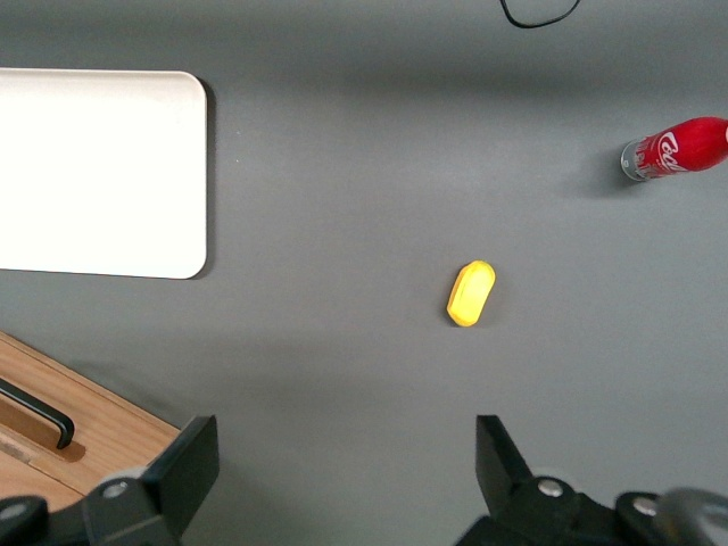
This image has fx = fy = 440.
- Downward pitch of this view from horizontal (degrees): 82
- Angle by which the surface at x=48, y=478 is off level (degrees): 11
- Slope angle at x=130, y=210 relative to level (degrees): 1
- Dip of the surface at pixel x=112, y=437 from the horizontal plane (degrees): 76
